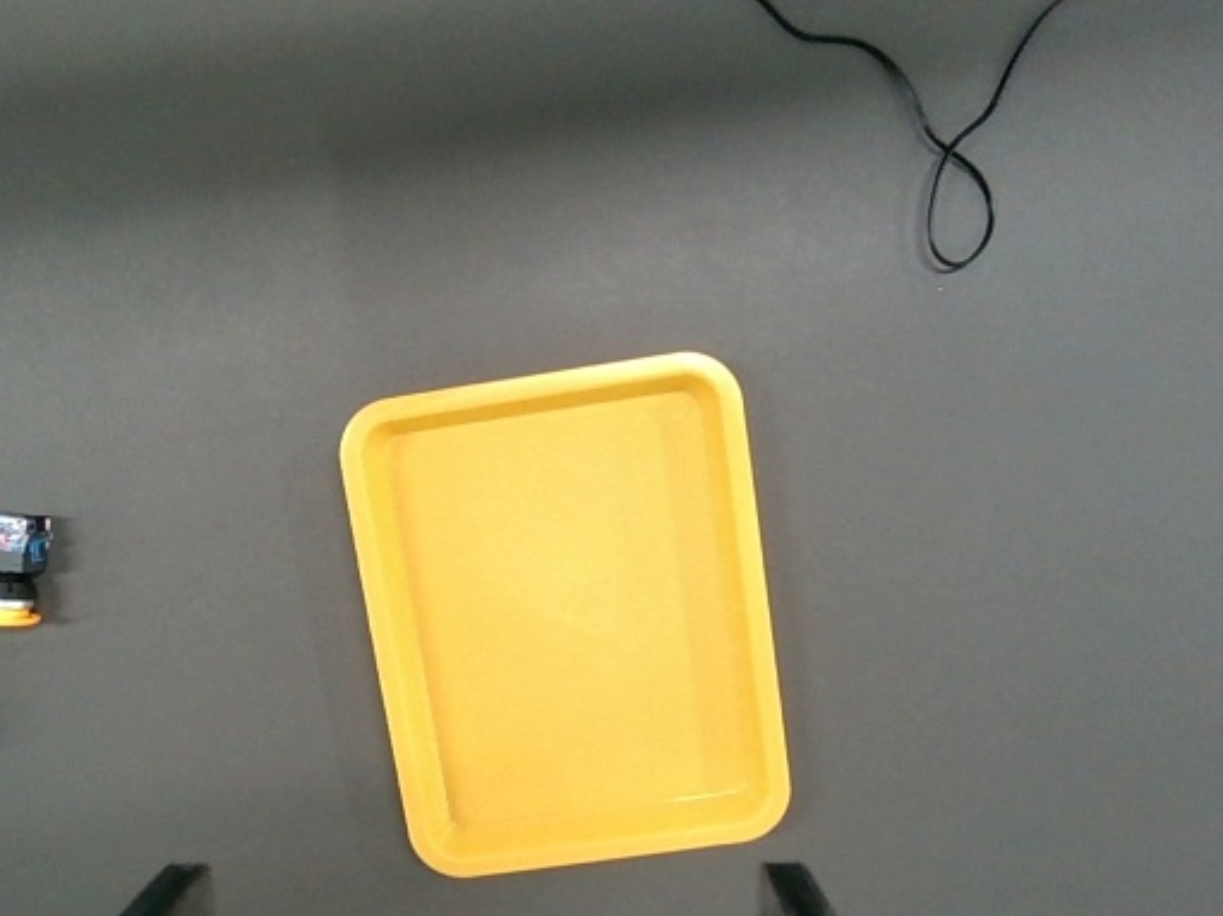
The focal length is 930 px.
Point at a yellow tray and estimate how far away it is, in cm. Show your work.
Position in the image: (569, 610)
Edges: (534, 376), (606, 860)
Span in pixels = √((606 - 534)² + (860 - 376)²) = 489 px
Physical span ≈ 33.7 cm
Depth = focal length · physical span / span in pixels = 930 · 33.7 / 489 = 64.1 cm
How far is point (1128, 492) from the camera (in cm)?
62.3
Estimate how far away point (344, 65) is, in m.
0.612
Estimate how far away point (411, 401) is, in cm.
60.7
